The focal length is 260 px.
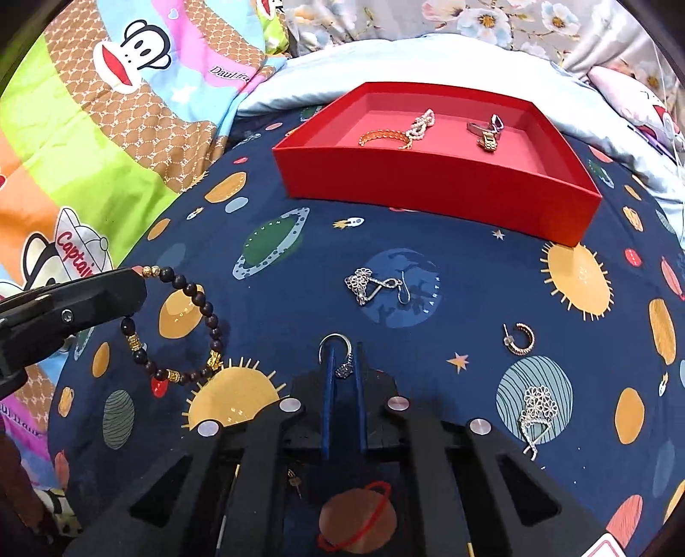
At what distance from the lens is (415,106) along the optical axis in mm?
297

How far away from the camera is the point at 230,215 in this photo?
0.743 ft

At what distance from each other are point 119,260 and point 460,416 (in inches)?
16.58

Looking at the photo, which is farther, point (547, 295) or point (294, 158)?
point (294, 158)

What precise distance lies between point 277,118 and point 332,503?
524 millimetres

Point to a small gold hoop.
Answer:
(520, 339)

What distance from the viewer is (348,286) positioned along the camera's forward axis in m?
0.16

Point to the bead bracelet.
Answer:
(189, 326)

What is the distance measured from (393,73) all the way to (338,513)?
0.57 meters

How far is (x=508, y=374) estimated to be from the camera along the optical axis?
0.365 feet

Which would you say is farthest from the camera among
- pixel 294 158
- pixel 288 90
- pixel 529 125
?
pixel 288 90

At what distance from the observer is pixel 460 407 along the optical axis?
10.9 centimetres

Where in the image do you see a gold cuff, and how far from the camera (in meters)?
[383,134], 0.264 meters

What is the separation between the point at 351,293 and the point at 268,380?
68mm

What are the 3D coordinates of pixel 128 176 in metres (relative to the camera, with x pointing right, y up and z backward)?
(-0.328, 0.171, -0.278)

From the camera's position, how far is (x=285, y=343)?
0.14 meters

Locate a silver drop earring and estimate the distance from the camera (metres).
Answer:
(379, 285), 0.153 metres

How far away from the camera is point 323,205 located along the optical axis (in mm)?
205

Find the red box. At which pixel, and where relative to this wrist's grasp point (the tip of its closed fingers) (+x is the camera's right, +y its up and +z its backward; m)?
[433, 189], offset (0.058, 0.103, -0.032)

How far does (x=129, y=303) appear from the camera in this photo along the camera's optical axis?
0.08 m

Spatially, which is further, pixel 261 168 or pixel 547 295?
pixel 261 168

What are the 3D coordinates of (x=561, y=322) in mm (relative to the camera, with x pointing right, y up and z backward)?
(129, -20, -117)

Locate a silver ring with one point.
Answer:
[338, 356]
